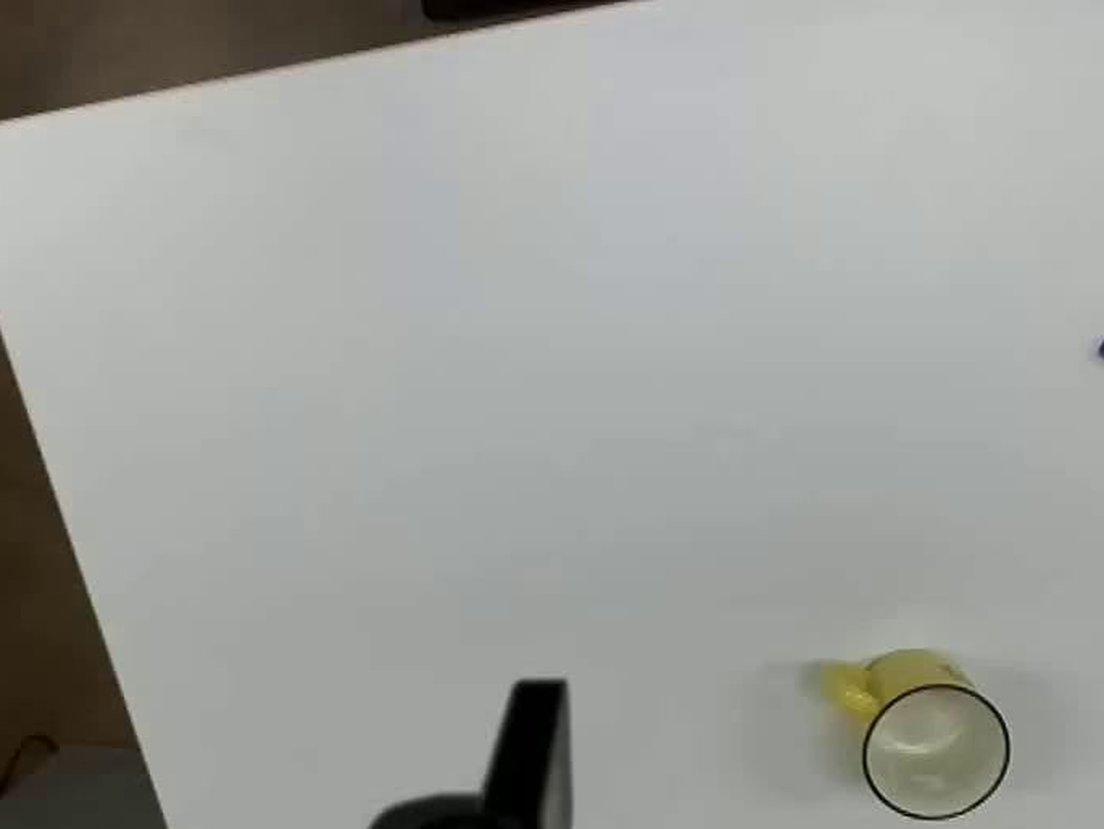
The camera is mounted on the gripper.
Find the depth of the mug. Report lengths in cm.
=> 83.9 cm
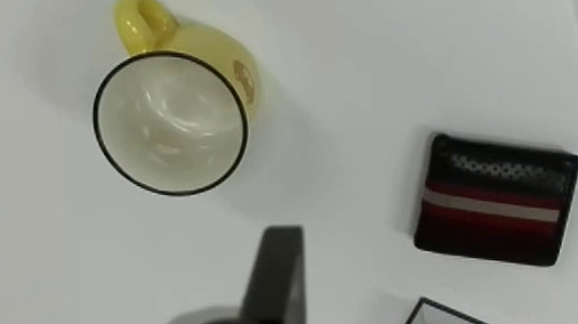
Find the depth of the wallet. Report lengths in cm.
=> 59.9 cm
